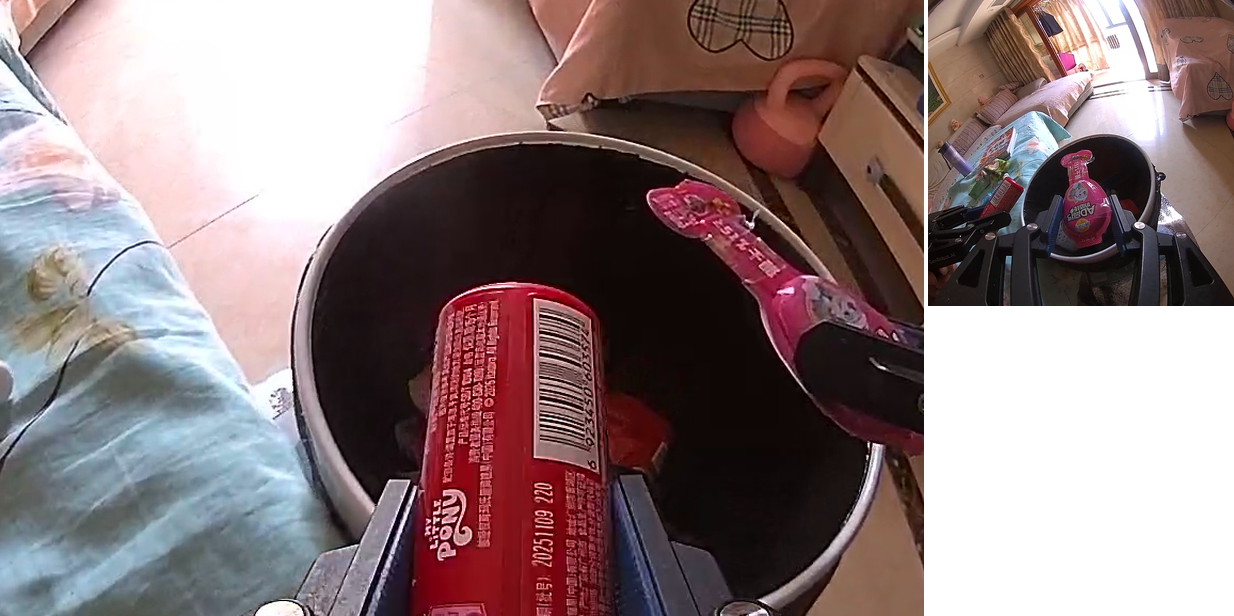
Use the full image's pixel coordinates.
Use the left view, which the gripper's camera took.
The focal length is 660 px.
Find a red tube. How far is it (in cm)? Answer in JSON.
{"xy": [508, 524], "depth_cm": 9.9}
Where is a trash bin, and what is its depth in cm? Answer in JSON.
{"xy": [317, 311], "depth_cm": 19.6}
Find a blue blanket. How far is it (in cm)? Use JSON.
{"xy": [112, 461], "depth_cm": 16.8}
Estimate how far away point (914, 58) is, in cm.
99.6
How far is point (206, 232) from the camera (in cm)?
91.7
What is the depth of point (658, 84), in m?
1.10
